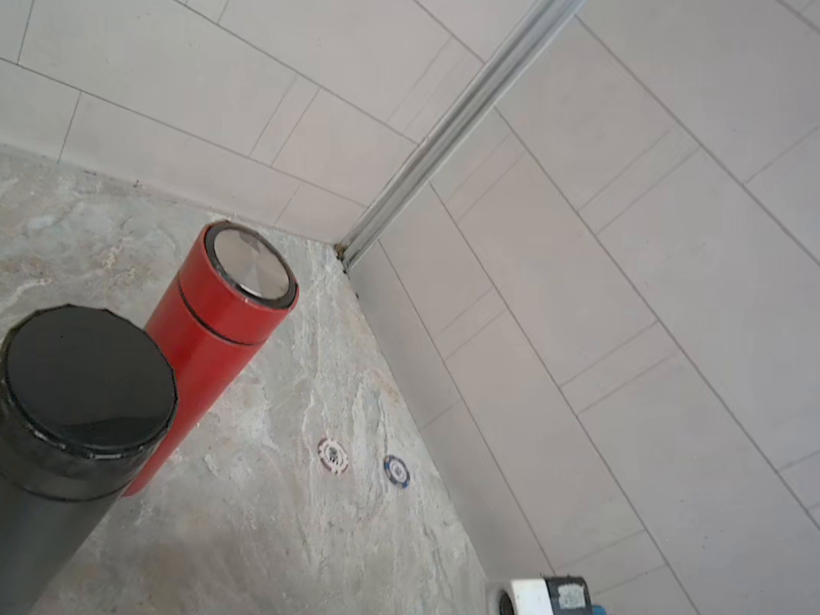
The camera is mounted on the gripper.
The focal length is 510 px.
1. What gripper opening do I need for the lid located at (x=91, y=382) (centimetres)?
Something like 5.7 centimetres.
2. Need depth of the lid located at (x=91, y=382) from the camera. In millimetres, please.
Close to 185 millimetres.
